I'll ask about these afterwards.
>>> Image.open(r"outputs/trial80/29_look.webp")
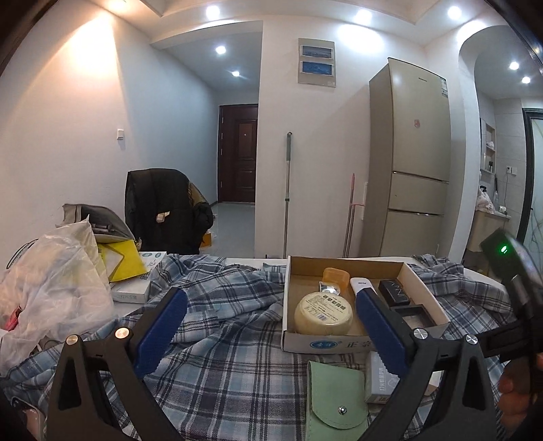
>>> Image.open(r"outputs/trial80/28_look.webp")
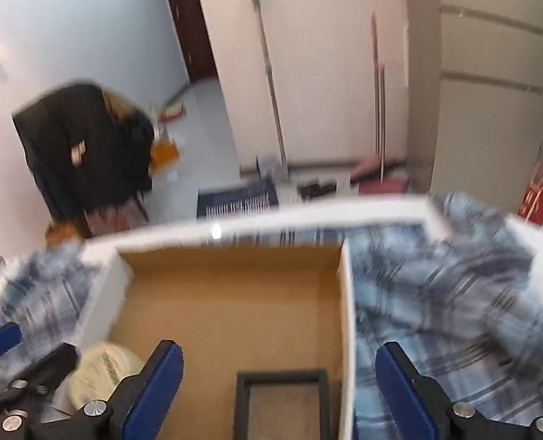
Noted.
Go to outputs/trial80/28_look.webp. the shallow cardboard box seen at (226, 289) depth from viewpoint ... 304mm
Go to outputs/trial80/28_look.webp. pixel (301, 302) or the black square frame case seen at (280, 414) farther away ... Pixel (301, 302)
